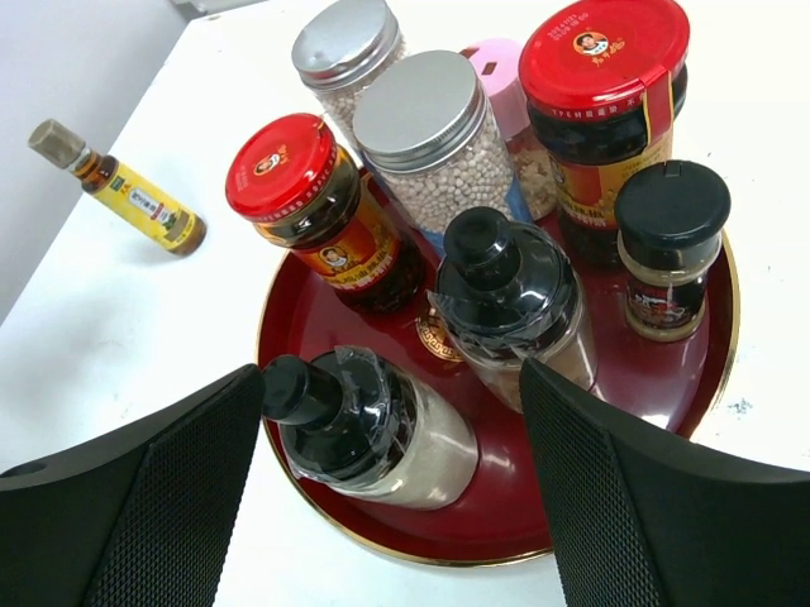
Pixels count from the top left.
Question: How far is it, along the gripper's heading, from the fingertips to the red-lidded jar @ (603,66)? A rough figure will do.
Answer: 12 centimetres

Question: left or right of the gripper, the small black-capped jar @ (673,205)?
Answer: right

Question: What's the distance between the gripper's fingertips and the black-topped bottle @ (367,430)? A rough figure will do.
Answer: 6 centimetres

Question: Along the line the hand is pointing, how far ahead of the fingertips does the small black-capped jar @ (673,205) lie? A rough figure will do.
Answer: 7 centimetres

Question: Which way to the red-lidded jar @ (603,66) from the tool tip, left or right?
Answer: right

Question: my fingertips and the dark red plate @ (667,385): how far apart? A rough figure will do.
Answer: 18 centimetres

